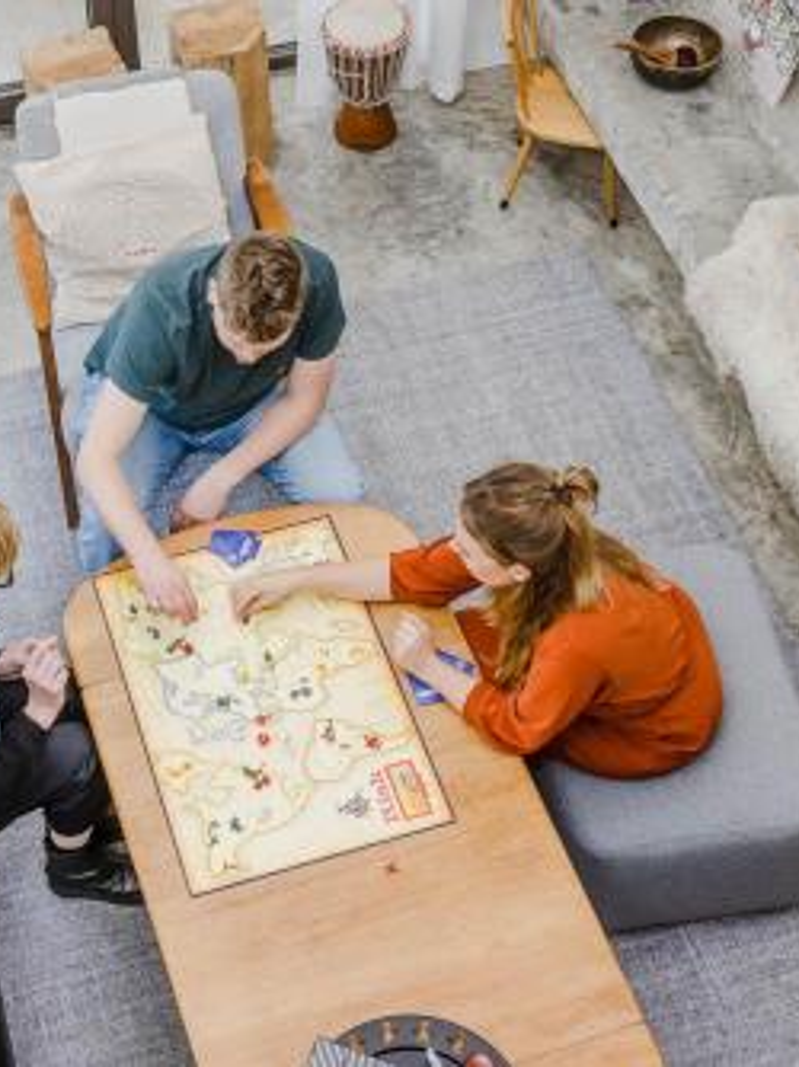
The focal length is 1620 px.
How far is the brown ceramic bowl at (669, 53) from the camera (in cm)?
457.4
